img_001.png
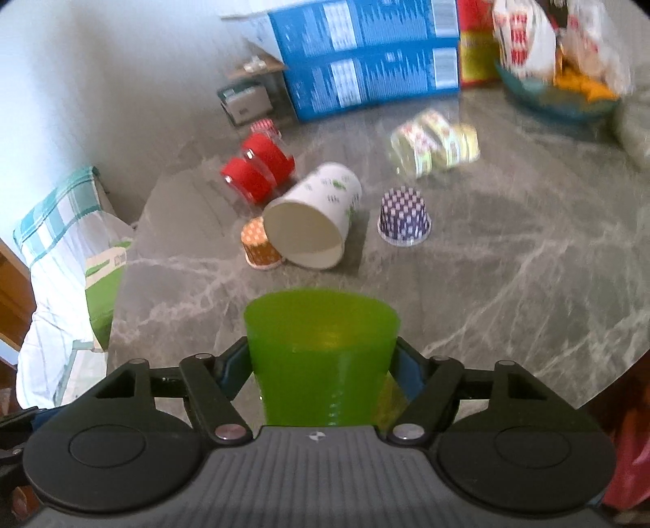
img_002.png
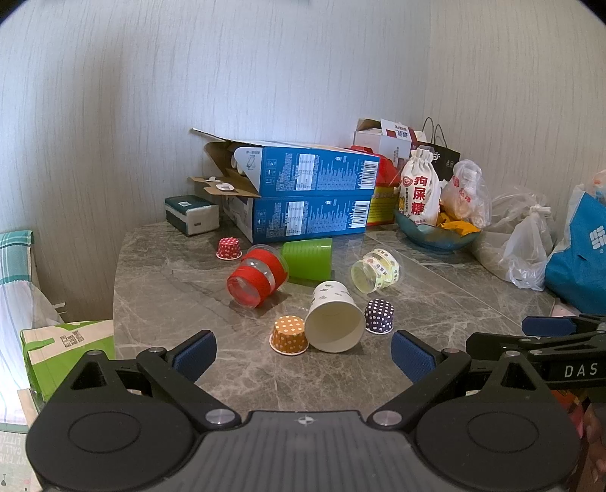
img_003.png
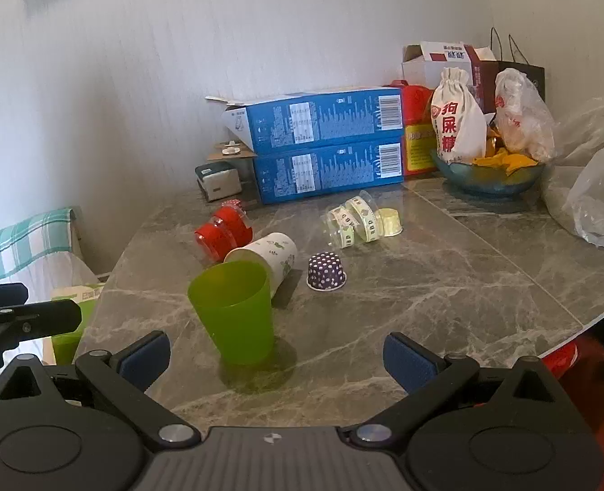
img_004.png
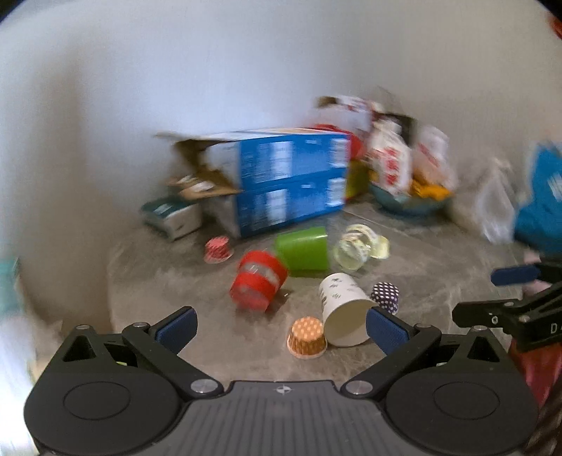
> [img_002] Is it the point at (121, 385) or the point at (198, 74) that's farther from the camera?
point at (198, 74)
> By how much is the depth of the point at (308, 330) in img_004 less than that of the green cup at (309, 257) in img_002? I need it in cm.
15.8
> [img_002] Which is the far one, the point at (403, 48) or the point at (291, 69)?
point at (403, 48)
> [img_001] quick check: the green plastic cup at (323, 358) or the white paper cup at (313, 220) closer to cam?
green plastic cup
